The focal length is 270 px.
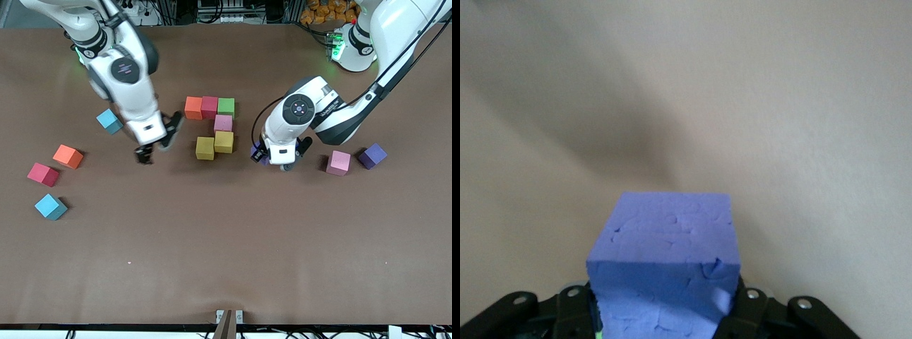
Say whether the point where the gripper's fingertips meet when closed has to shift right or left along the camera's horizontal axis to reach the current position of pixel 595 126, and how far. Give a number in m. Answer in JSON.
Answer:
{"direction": "left", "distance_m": 0.075}

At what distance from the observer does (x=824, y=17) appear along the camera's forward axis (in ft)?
0.698

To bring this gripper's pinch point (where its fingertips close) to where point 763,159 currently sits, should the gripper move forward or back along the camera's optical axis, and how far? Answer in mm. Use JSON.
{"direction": "forward", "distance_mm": 91}

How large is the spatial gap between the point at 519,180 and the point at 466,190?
60 millimetres

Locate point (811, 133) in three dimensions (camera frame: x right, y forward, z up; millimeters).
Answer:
(110, 244, 35)

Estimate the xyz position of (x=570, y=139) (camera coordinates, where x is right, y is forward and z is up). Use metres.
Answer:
(-0.111, 0.257, 0.031)

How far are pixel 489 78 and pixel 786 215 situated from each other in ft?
0.998

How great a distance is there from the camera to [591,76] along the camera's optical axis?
236 millimetres

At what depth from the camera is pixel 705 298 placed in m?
0.111

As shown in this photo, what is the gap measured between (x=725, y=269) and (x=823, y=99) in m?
0.192

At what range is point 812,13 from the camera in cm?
21.2

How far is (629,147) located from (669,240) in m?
0.159

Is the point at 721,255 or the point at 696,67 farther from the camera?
the point at 696,67

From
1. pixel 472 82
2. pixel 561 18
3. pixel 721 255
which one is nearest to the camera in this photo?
pixel 721 255

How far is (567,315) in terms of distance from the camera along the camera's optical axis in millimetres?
95

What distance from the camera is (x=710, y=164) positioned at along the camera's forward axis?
0.849ft

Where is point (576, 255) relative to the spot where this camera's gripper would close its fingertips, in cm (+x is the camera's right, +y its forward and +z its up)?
(-11.4, 14.0, -3.1)

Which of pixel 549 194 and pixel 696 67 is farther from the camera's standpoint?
pixel 549 194

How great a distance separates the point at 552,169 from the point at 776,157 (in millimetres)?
216

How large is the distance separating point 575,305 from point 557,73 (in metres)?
0.203

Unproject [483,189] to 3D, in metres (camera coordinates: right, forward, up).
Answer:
(-0.211, 0.280, -0.018)

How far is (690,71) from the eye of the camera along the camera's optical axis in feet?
0.758

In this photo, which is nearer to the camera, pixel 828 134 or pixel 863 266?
pixel 828 134

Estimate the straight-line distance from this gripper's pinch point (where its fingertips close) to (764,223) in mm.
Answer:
144

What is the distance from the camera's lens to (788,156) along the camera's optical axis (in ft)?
0.830

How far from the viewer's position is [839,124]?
9.48 inches

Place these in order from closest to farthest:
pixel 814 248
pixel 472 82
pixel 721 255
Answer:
pixel 721 255
pixel 472 82
pixel 814 248
